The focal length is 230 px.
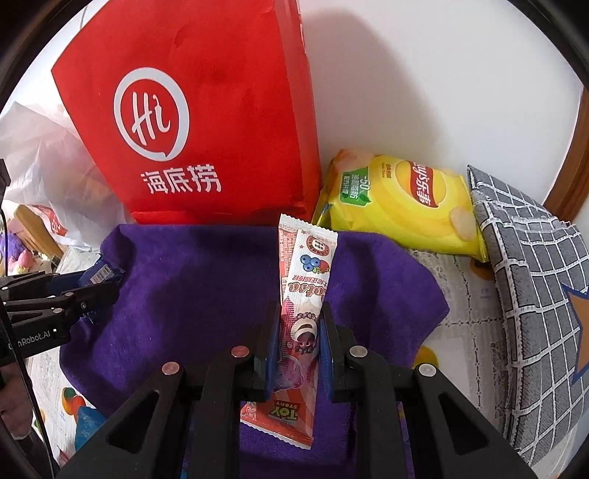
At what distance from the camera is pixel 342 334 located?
9.0 cm

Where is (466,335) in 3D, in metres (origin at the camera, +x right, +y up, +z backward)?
(0.148, -0.075, -0.150)

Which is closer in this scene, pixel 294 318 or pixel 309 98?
pixel 294 318

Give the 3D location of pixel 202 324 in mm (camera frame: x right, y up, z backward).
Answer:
(-87, -67, -183)

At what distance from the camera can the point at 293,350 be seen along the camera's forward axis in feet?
0.319

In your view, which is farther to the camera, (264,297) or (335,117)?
(335,117)

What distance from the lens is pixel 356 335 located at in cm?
15.9

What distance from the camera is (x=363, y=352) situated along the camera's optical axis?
75mm

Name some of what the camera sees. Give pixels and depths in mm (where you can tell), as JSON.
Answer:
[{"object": "yellow chip bag", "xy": [402, 207], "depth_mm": 191}, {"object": "grey checked cushion", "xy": [533, 279]}]

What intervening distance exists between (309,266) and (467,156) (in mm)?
283

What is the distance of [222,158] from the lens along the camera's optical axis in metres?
0.147

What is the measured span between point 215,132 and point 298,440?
183 mm

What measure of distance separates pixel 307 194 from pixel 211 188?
80mm

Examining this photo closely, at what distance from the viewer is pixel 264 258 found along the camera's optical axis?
0.213m

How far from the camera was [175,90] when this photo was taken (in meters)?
0.103

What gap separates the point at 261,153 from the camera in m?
0.140

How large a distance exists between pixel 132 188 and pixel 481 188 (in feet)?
1.330

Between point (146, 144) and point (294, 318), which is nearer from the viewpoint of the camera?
point (294, 318)
